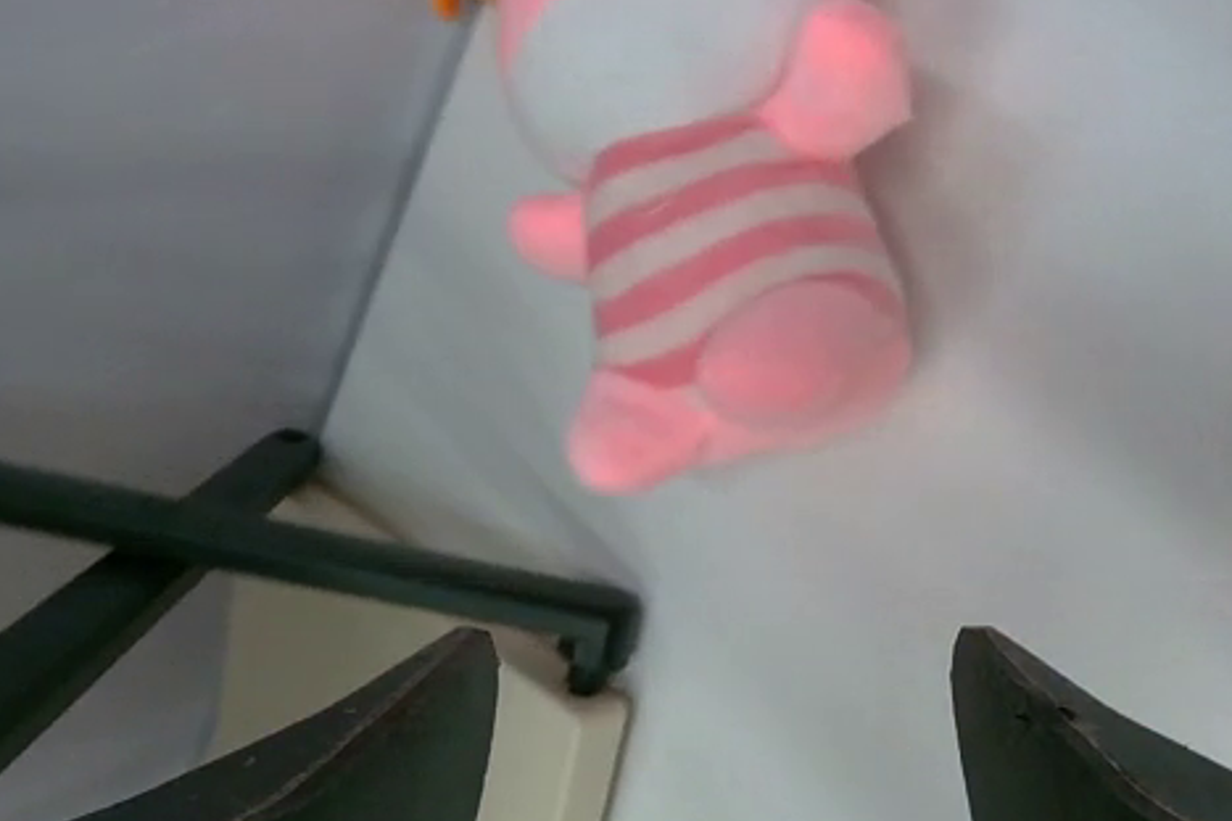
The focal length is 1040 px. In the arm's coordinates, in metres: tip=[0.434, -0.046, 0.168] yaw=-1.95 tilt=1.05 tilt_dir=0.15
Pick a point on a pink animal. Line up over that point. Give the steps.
Pink animal: pixel (700, 72)
Spot straight below the gripper: (1108, 576)
Offset right in the picture ~ -0.068 m
Offset up in the picture ~ 0.118 m
Picture right, in the arm's axes = (cos(yaw), sin(yaw)) = (cos(-1.95), sin(-1.95)) = (-0.370, -0.929)
Picture up, in the arm's axes = (-sin(yaw), cos(yaw)) = (0.929, -0.370)
Move = offset right * picture right + offset up * picture up = -0.068 * (-0.370, -0.929) + 0.118 * (0.929, -0.370) = (0.135, 0.020) m
Target = tip + move = (0.434, -0.046) + (0.135, 0.020) = (0.569, -0.026) m
Length of the move = sqrt(0.135**2 + 0.020**2) = 0.136 m
Already lined up (within 0.02 m)? 0.136 >= 0.02, so no
